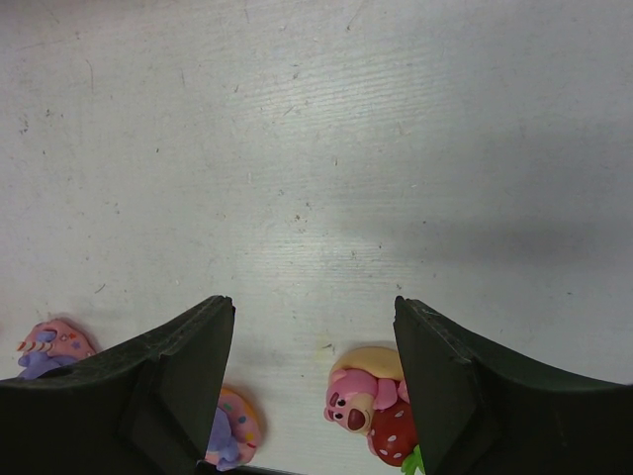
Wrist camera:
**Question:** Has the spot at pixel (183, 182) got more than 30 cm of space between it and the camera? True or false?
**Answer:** False.

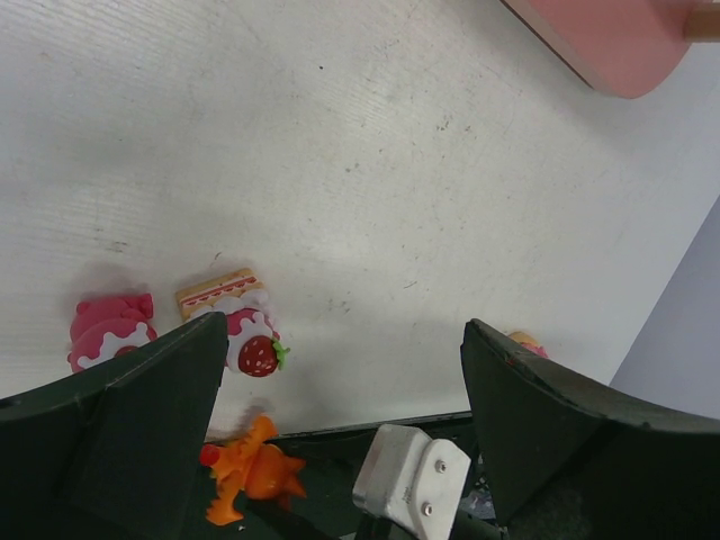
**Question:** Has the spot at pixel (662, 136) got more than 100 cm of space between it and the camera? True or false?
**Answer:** False.

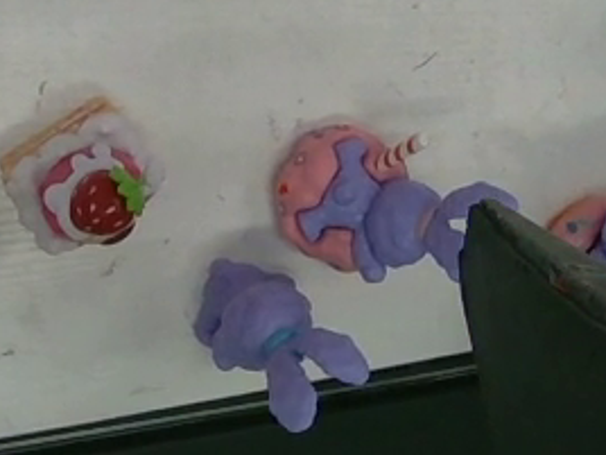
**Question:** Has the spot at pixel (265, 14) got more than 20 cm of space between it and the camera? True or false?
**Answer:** True.

